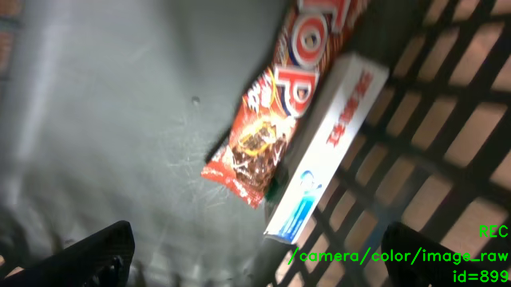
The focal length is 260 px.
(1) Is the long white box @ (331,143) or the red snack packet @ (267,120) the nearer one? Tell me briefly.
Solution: The long white box is nearer the lens.
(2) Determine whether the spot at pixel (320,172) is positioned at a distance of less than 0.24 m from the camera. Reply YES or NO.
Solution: YES
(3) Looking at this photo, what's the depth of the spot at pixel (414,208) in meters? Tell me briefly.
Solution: Depth: 0.127 m.
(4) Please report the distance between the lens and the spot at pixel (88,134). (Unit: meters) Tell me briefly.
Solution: I'd say 0.198 m.
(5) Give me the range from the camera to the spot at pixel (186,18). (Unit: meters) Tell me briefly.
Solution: Its depth is about 0.178 m.
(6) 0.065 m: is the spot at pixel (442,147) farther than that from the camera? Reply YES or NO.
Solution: YES
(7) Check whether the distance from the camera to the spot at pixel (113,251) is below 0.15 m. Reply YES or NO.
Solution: YES
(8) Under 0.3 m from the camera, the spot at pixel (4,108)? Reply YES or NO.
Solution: YES
